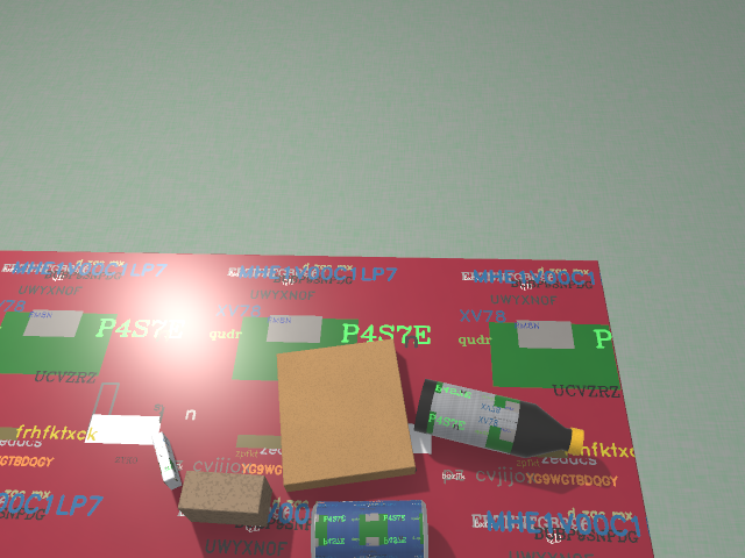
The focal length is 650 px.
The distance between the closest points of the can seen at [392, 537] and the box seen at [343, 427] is 27 millimetres.
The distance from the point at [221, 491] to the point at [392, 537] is 193 millimetres.
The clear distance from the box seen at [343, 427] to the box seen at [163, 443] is 123 millimetres.
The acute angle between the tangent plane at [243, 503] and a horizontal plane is 0°.
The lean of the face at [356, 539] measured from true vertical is 65°.
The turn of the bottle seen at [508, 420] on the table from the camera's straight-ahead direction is 72°.
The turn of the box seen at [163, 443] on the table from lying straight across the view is 66°.
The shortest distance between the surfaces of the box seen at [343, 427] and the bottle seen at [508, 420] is 6 millimetres.
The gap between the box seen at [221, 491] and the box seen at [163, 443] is 20 millimetres.
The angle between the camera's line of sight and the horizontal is 55°.
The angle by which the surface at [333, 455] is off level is 0°.
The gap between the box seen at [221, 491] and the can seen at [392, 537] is 57 millimetres.
